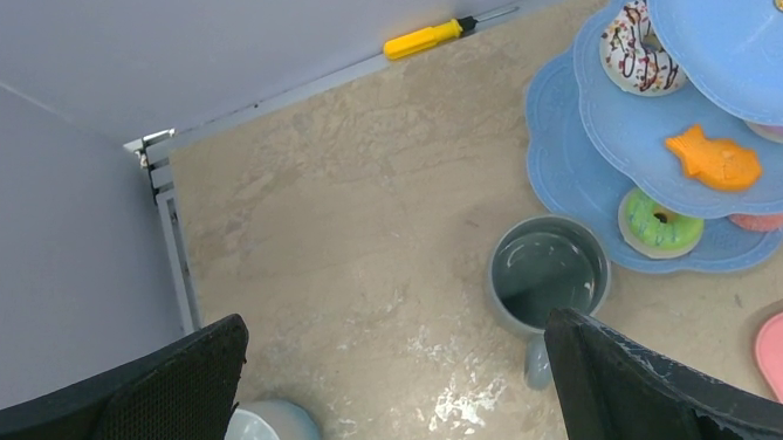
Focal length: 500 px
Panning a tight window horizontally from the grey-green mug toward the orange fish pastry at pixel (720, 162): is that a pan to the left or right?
right

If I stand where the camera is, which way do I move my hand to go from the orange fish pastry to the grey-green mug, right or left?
left

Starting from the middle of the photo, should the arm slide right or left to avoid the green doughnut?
left

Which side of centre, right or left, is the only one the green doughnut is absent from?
left

